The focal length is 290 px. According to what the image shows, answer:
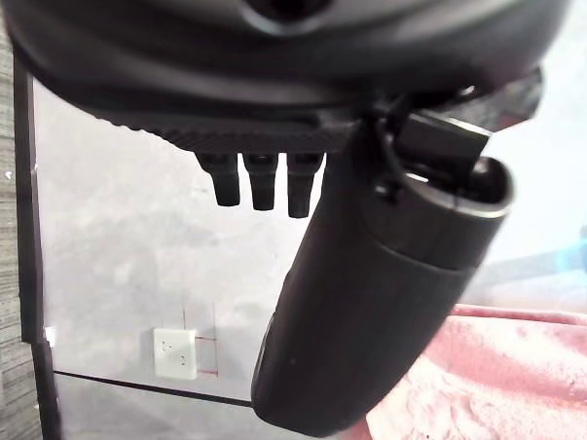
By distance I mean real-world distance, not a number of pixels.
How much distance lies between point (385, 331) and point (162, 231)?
50.6 centimetres

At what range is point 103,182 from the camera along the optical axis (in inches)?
21.07

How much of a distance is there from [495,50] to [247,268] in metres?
0.438

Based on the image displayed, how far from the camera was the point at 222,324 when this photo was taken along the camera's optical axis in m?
0.476

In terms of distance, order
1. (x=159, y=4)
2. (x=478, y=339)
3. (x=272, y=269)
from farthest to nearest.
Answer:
(x=272, y=269) → (x=478, y=339) → (x=159, y=4)

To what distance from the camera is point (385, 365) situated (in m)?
0.066

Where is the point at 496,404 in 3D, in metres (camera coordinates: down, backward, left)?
(0.180, -0.282, -0.199)

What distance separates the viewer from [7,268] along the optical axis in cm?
56.8

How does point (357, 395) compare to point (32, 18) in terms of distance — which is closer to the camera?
point (32, 18)

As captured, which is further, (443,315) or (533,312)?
(533,312)

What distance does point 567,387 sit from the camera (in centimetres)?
27.4

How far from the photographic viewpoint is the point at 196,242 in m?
0.483

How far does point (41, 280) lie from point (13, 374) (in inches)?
7.46

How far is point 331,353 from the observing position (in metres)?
0.067

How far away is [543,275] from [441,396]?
18.7 centimetres

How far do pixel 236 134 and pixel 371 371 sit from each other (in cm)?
6.2

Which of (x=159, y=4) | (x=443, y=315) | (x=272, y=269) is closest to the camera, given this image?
(x=159, y=4)

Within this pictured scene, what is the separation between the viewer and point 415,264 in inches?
2.09

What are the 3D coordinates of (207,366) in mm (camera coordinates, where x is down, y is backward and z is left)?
(249, -487, 145)

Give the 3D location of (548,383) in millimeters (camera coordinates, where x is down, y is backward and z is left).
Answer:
(157, -278, -246)

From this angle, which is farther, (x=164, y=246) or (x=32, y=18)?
(x=164, y=246)

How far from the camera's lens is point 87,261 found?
1.829 ft

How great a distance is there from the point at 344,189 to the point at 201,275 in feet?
1.532
